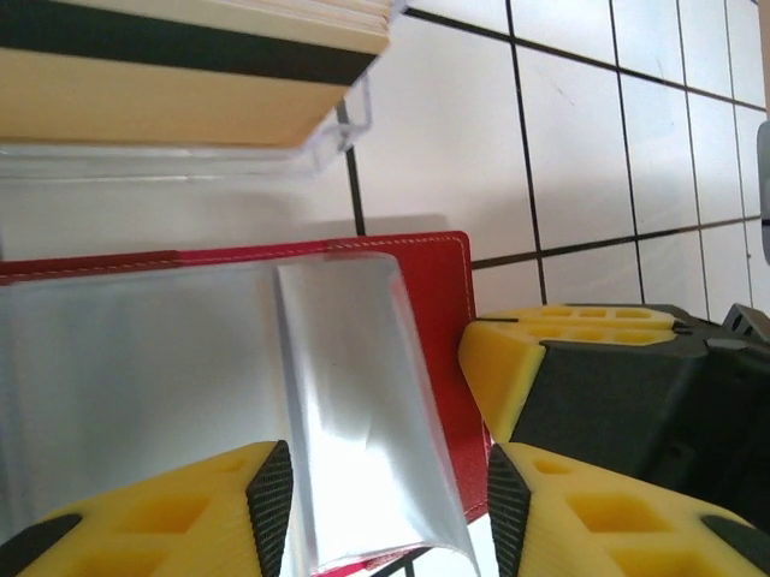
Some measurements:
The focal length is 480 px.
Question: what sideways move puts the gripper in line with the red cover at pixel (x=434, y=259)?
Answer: 1.6 cm to the right

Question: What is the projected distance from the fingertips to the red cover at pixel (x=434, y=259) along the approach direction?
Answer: 8.5 cm

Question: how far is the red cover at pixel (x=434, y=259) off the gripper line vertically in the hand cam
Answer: 0.9 cm up

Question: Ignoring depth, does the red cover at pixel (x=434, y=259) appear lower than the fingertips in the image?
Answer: no

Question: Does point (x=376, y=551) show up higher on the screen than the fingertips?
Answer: no

